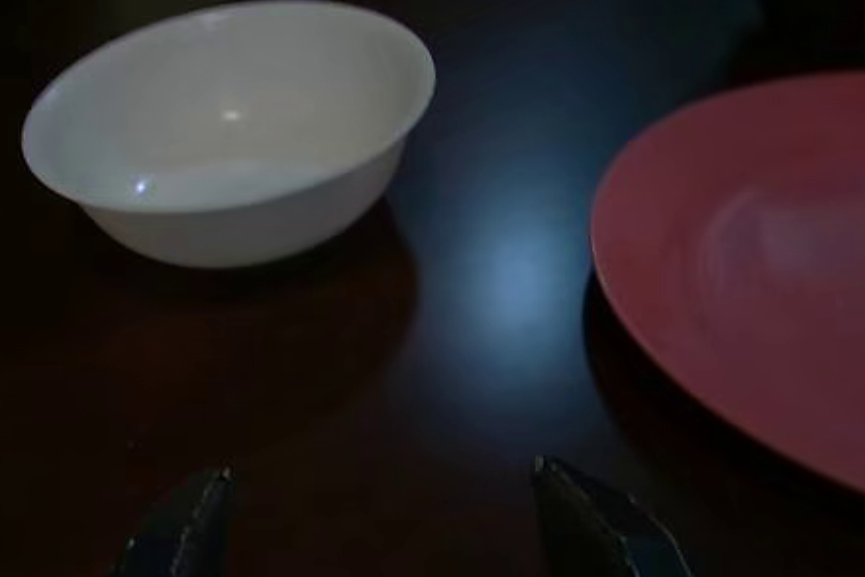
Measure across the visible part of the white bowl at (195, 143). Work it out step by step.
Actual size ≈ 14.0 cm
Edges: (36, 175), (430, 97)
Size in the image = sqrt((430 - 36)^2 + (175 - 97)^2) = 402 px
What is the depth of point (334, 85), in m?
0.331
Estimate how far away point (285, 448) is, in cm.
23.9
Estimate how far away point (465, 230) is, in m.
0.294
